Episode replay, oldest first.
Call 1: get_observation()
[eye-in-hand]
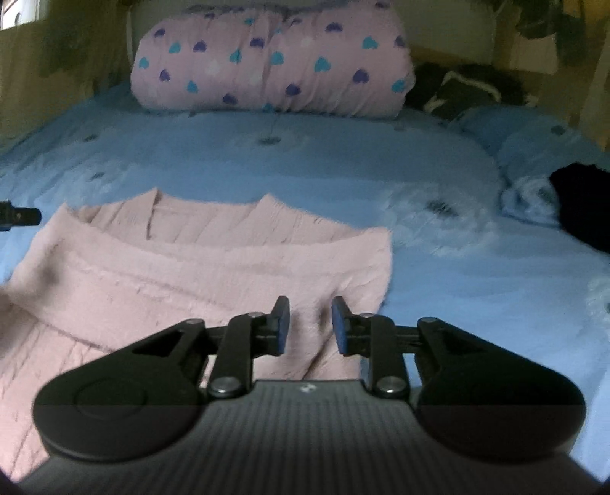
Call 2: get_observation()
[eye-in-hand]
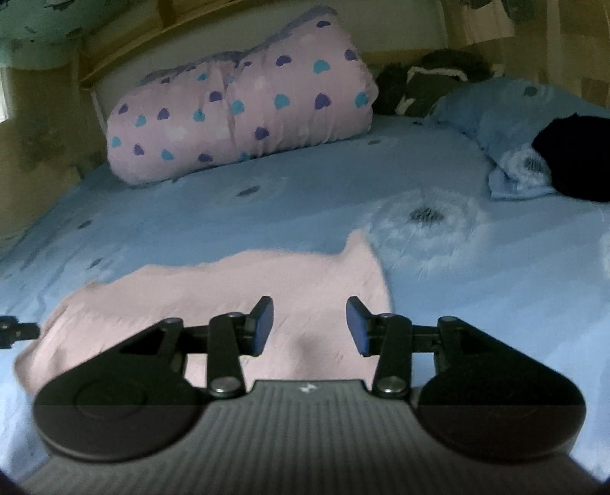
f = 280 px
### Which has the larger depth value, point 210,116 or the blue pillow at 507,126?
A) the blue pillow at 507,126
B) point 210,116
B

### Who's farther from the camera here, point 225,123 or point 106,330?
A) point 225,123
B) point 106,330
A

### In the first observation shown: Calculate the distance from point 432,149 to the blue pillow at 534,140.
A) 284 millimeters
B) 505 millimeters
A

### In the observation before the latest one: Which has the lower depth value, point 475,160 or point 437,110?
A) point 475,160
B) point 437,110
A

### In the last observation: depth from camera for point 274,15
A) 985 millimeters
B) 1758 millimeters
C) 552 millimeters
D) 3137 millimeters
A

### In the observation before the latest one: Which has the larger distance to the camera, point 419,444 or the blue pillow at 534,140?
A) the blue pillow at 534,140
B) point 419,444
A

